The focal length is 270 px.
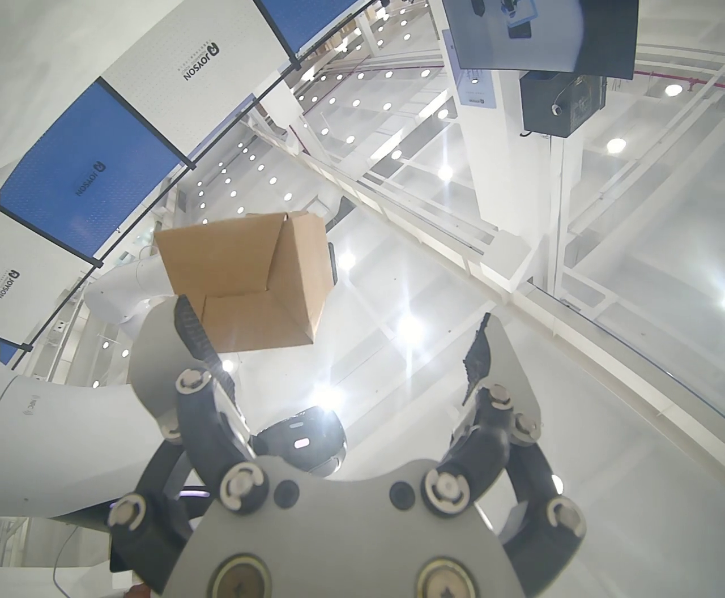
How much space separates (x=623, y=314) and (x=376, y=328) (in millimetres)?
4290

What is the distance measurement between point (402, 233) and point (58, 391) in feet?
21.550

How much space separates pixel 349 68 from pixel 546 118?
7.408 m

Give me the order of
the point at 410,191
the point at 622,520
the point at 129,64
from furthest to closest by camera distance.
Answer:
the point at 410,191
the point at 622,520
the point at 129,64

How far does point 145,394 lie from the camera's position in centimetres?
7.8

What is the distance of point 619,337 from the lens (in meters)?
4.093

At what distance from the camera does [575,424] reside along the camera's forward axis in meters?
3.938

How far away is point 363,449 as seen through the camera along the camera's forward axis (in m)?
4.792

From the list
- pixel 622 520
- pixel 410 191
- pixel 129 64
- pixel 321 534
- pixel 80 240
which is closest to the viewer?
pixel 321 534

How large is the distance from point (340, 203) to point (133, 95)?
5.778m

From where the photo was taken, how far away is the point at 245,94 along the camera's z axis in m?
2.472

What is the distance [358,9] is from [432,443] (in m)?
5.761

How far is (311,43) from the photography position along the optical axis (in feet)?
8.228

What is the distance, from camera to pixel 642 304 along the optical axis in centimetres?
407.5

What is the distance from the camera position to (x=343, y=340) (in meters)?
5.982

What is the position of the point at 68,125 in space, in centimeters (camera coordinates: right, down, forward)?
(-235.1, -150.8, 204.7)

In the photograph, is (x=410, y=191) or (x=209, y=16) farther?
(x=410, y=191)

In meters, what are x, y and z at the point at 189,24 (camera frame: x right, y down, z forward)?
(-1.298, -2.314, 2.025)

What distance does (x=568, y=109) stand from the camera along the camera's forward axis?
2482mm

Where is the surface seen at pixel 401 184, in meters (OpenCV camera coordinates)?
(1.387, -2.986, 6.718)

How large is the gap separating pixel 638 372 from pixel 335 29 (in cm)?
569.4

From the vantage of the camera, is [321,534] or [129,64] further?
[129,64]

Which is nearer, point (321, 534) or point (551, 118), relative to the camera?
point (321, 534)
